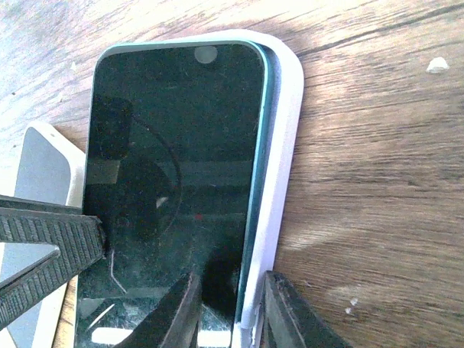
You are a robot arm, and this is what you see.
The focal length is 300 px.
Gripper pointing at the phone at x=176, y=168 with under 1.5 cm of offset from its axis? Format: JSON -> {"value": false}
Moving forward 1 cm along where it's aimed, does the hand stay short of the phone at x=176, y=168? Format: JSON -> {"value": true}
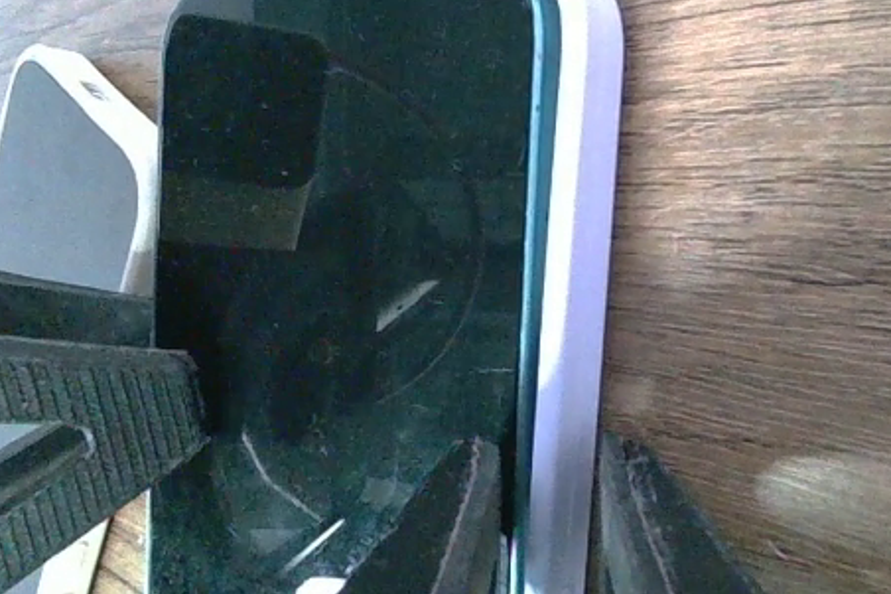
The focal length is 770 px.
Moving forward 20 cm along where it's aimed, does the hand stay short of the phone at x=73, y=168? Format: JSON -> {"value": false}
